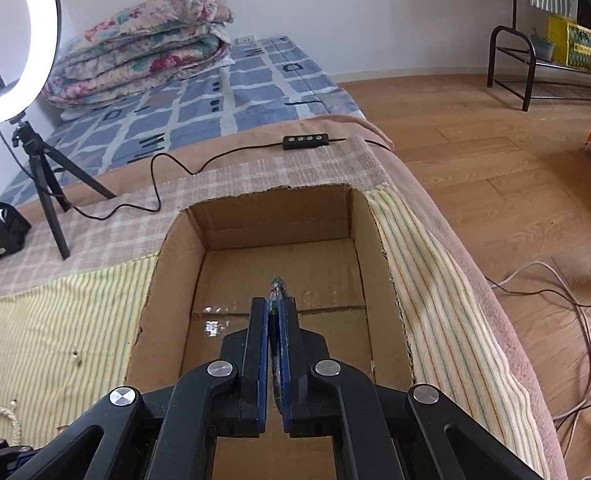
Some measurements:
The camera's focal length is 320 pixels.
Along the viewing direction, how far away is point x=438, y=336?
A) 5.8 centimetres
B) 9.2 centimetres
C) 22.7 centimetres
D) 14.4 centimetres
C)
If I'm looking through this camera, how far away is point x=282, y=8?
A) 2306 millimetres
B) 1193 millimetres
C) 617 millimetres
B)
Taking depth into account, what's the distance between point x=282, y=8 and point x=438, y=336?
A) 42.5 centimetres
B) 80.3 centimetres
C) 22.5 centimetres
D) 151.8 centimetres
D)
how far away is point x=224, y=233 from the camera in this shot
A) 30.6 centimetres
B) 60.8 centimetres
A)
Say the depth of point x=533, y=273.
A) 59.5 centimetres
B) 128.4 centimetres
A)
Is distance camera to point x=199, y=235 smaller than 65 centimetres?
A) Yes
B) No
A)
